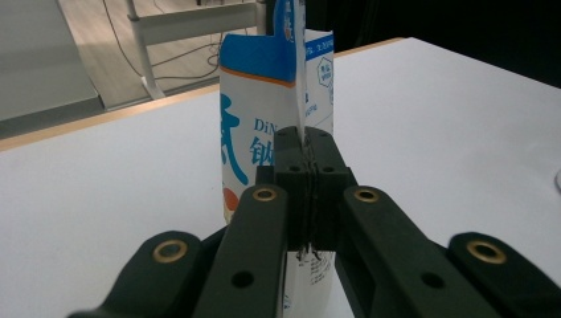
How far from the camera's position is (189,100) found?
1.193 feet

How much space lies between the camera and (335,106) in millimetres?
365

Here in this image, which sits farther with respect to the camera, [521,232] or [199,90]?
[199,90]

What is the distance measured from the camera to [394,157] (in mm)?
296

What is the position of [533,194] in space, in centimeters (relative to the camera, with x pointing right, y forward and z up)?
(23.4, 26.4, -3.2)

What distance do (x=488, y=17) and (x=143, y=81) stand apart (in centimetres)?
171.6

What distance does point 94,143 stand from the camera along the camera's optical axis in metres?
0.290

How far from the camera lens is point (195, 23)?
5.254ft

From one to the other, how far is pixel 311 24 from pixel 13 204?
1908 millimetres

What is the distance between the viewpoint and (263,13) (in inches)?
71.15

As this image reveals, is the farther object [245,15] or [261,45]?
[245,15]

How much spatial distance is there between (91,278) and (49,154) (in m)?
0.157

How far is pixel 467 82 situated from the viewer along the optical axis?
1.430 feet

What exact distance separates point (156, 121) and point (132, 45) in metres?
2.173

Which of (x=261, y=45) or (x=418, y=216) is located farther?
(x=418, y=216)

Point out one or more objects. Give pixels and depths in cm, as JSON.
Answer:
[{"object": "blue-and-white carton", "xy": [278, 113], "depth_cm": 12.5}]

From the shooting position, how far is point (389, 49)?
1.733 feet

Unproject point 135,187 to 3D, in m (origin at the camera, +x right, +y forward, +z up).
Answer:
(-0.126, 0.248, -0.025)
